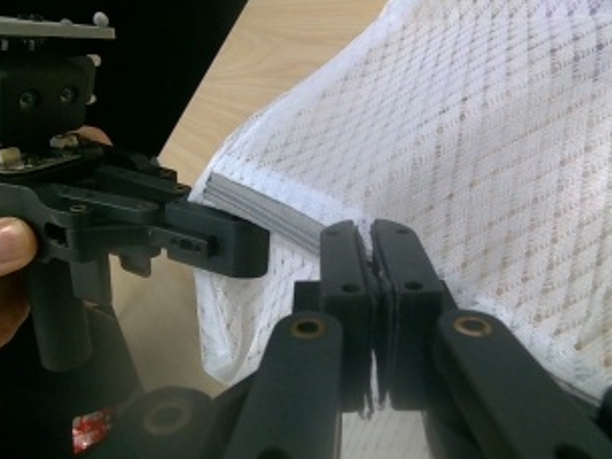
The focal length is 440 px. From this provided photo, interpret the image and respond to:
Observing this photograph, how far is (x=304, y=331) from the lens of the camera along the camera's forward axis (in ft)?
0.23

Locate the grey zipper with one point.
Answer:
(266, 216)

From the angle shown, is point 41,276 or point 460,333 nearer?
point 460,333

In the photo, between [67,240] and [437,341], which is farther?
[67,240]

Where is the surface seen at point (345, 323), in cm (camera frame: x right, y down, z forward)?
(0.7, 1.6, 7.6)

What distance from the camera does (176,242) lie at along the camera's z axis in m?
0.13

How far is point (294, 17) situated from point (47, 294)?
28.3cm

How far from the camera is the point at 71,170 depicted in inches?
5.93

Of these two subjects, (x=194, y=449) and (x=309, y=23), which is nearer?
(x=194, y=449)

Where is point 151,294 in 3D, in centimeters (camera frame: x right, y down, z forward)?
(-12.2, 5.2, 35.4)

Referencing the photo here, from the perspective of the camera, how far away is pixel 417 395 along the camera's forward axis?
3.07 inches

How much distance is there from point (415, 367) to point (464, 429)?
14mm

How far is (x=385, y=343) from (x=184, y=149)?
37.8cm

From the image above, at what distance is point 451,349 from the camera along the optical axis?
0.209 feet

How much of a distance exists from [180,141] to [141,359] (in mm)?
211

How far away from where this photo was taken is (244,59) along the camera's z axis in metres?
0.40

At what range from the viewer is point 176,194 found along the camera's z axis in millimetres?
143

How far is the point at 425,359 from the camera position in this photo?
0.251 feet
